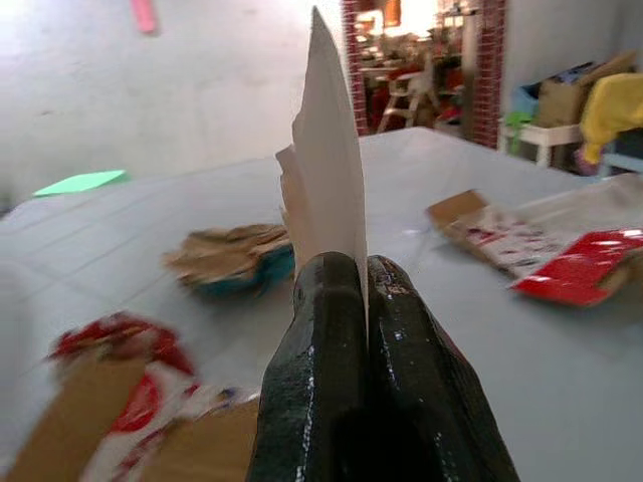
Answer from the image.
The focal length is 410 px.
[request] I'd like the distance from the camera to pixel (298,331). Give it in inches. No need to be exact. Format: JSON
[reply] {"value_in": 3}
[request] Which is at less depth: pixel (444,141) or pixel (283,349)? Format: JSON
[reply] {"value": "pixel (283,349)"}
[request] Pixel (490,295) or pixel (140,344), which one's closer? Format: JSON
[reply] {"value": "pixel (140,344)"}
